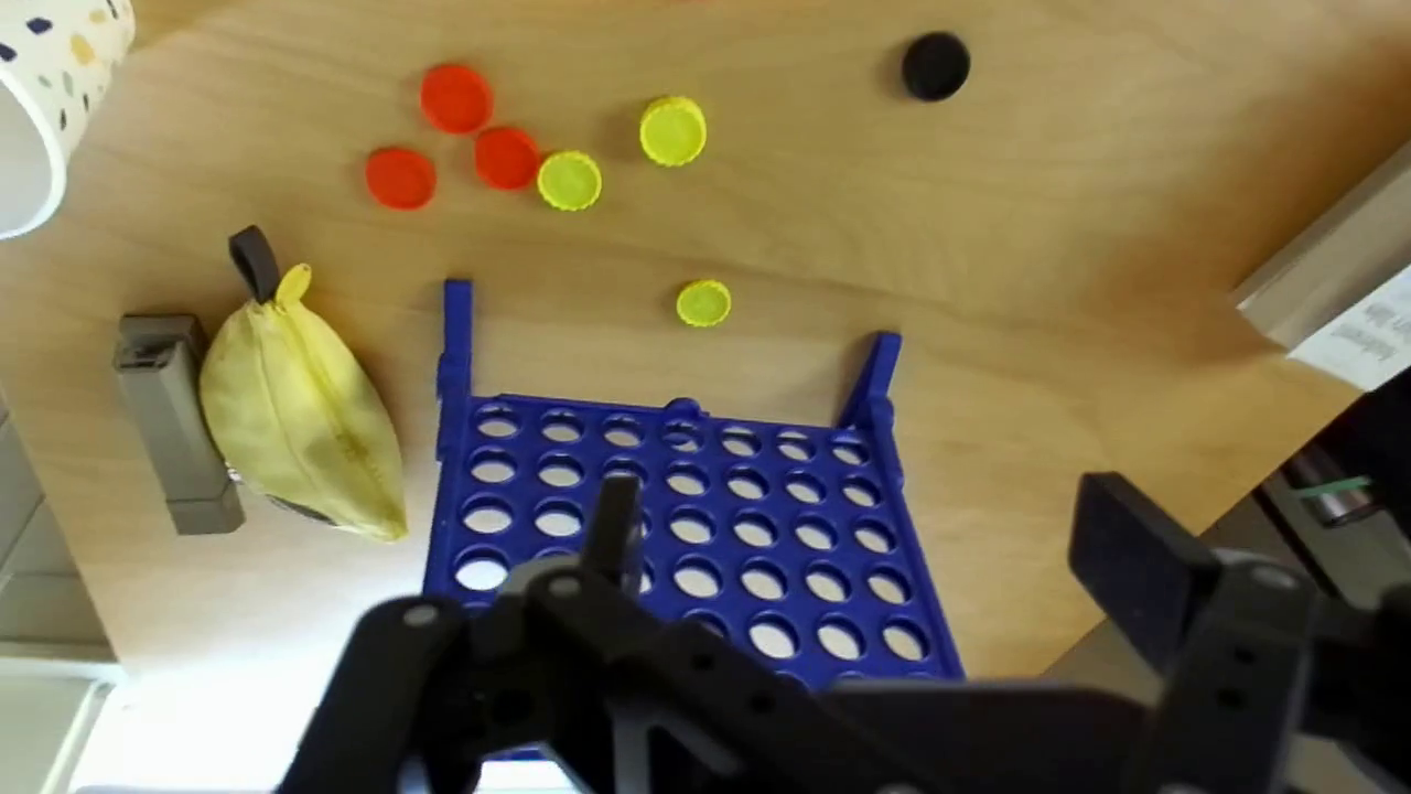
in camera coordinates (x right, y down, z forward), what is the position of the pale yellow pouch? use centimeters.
(-23.4, 0.1, 45.1)
